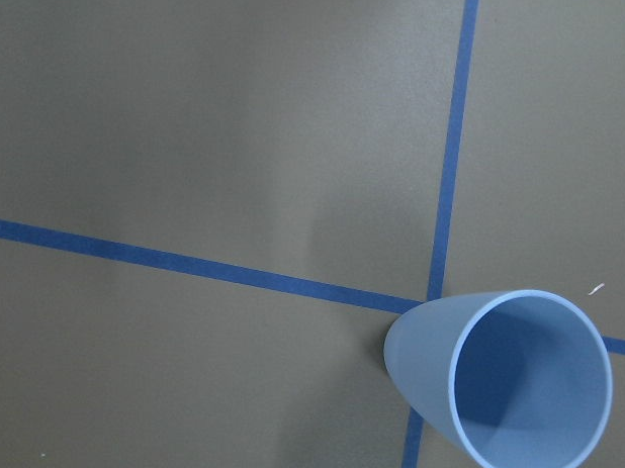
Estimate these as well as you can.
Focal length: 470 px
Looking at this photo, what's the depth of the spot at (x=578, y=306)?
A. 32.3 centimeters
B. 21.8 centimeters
A.

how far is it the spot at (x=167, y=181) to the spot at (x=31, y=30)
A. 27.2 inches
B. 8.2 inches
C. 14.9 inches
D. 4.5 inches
D.

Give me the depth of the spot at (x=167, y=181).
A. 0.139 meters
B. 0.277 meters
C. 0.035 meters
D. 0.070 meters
B.

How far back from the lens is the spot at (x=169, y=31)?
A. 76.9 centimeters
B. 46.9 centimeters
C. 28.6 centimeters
C.

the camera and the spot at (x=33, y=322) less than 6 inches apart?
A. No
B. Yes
A.

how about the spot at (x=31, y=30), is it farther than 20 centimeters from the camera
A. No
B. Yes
B.

